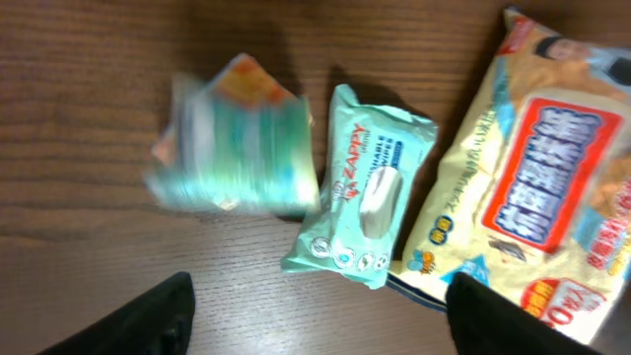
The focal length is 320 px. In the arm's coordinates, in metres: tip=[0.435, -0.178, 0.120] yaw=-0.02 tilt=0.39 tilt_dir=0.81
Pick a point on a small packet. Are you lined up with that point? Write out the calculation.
Small packet: pixel (231, 152)
Spot straight below the gripper: (266, 196)
Error right in the picture: about -0.022 m
Error up in the picture: about 0.037 m
Picture right, in the arm's axes = (cos(yaw), sin(yaw)) = (cos(-0.02), sin(-0.02)) = (1.000, -0.020)
Picture up, in the arm's axes = (-sin(yaw), cos(yaw)) = (0.020, 1.000)
Move = error right * picture right + error up * picture up = -0.022 * (1.000, -0.020) + 0.037 * (0.020, 1.000) = (-0.021, 0.037) m
Goal = tip + move = (0.435, -0.178) + (-0.021, 0.037) = (0.414, -0.141) m
Length of the move = sqrt((-0.021)^2 + 0.037^2) = 0.043 m
Lined up (within 0.02 m)? 0.043 >= 0.02, so no
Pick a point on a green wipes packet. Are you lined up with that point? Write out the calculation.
Green wipes packet: pixel (382, 138)
Spot straight below the gripper: (266, 196)
Error right in the picture: about 0.065 m
Error up in the picture: about 0.041 m
Picture right, in the arm's axes = (cos(yaw), sin(yaw)) = (cos(-0.02), sin(-0.02)) = (1.000, -0.020)
Picture up, in the arm's axes = (-sin(yaw), cos(yaw)) = (0.020, 1.000)
Move = error right * picture right + error up * picture up = 0.065 * (1.000, -0.020) + 0.041 * (0.020, 1.000) = (0.066, 0.040) m
Goal = tip + move = (0.435, -0.178) + (0.066, 0.040) = (0.501, -0.138) m
Length of the move = sqrt(0.066^2 + 0.040^2) = 0.077 m
Lined up (within 0.02 m)? 0.077 >= 0.02, so no
